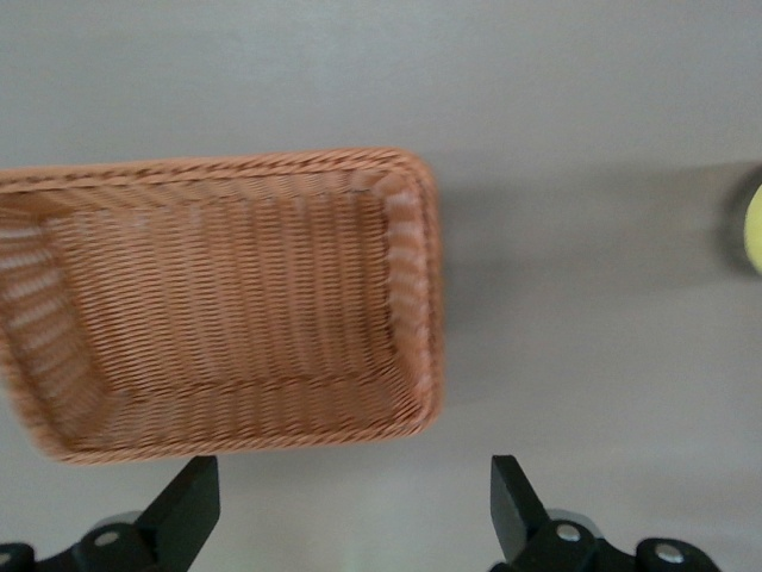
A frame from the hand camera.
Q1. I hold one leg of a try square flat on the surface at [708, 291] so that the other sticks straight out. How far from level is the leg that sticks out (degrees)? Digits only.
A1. 90

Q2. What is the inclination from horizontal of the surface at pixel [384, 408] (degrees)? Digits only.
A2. 66

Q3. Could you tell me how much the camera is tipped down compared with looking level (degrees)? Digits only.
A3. 70

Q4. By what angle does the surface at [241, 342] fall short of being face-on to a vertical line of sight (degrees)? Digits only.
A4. 1

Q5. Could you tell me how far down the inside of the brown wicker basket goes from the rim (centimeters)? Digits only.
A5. 6

